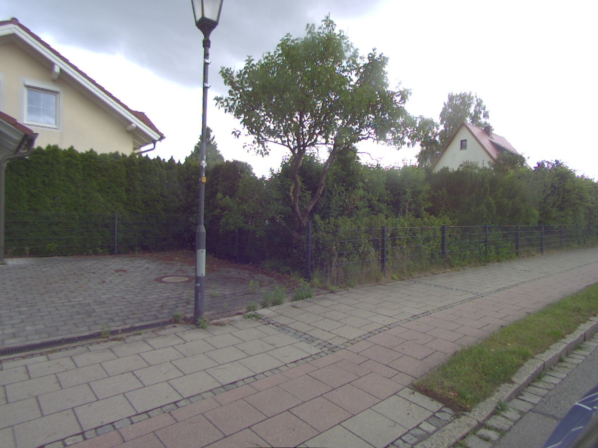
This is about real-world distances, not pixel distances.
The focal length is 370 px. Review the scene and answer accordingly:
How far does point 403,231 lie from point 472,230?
11.8ft

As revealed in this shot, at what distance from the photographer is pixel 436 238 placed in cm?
971

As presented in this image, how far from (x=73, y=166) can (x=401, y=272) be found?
8493mm

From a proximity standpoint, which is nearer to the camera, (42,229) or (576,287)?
(576,287)

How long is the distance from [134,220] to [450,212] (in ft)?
30.6

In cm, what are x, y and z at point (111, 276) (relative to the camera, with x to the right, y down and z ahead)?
(-357, 96, 698)

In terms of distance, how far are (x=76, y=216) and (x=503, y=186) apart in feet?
42.9

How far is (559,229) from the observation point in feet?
50.7

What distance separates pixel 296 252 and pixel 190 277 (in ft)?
8.09

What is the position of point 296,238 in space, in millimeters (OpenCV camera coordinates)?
(-44, 325, 8483)

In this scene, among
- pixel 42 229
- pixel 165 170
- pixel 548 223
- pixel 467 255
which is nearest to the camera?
pixel 42 229

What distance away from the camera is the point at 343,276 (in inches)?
271

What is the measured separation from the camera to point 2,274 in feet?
21.3

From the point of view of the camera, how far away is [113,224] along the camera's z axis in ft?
32.6

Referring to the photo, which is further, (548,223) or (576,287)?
(548,223)

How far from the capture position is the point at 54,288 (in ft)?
19.1

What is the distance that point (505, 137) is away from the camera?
37.4 meters

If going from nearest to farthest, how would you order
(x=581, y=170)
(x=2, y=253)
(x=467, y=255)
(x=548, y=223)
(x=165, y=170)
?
1. (x=2, y=253)
2. (x=467, y=255)
3. (x=165, y=170)
4. (x=548, y=223)
5. (x=581, y=170)

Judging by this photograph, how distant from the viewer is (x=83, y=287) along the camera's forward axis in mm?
6026

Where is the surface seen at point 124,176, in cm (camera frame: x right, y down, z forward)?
(-487, -127, 1022)

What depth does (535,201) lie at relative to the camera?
14914 mm

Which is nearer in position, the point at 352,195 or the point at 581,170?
the point at 352,195

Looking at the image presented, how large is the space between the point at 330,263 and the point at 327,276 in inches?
14.0
